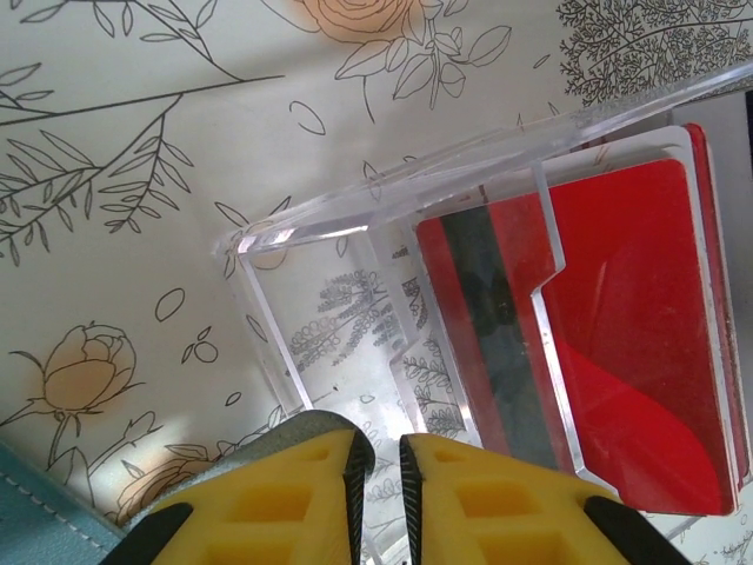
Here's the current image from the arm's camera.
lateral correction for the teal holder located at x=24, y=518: left
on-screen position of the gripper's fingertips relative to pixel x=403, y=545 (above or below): above
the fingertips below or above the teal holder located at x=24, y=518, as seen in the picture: above
